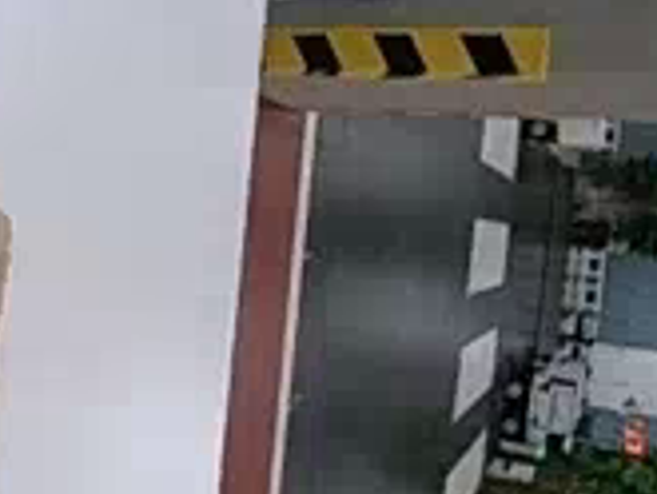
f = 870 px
pixel column 213, row 105 camera distance (cm) = 38.5
pixel column 368, row 161 range from camera (cm) = 382.7
nearer to lens (pixel column 340, row 332 / pixel column 145, row 89) = pixel column 145, row 89
